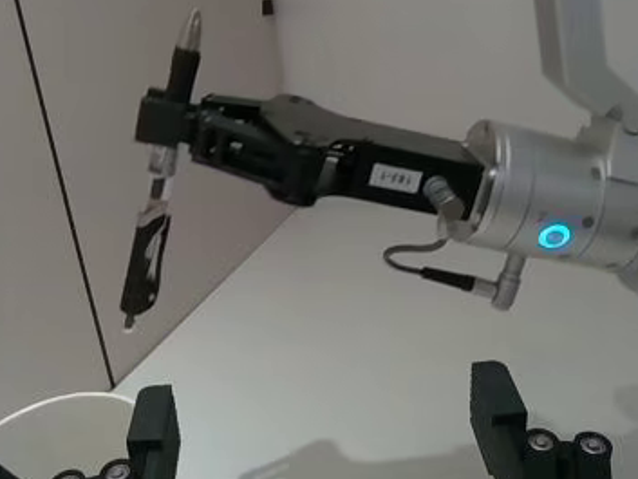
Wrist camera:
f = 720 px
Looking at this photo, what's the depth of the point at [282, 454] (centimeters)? Close to 48.1 cm.
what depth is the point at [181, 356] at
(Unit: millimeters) It's roughly 602 mm from the lens.
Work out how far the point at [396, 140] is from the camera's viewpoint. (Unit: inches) Depth: 11.8 in.
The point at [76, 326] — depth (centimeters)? That's 53.3 cm.
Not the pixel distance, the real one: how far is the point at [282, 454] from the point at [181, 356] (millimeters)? Estimated: 156 mm.
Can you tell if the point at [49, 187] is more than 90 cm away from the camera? no
